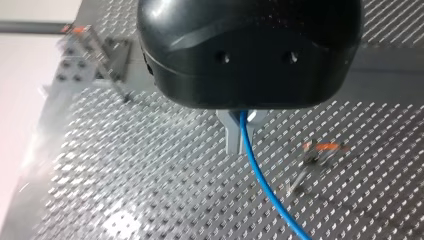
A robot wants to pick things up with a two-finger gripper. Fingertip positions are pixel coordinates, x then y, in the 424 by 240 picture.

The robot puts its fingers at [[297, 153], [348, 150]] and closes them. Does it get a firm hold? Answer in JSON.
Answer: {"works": true}

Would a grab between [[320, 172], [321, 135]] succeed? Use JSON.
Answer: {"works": true}

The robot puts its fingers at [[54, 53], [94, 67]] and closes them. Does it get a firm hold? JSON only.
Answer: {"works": false, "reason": "slips"}

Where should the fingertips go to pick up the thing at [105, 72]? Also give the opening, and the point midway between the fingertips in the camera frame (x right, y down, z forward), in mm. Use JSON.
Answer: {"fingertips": [[77, 60], [94, 40]], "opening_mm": 37, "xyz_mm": [-170, -102, 405]}

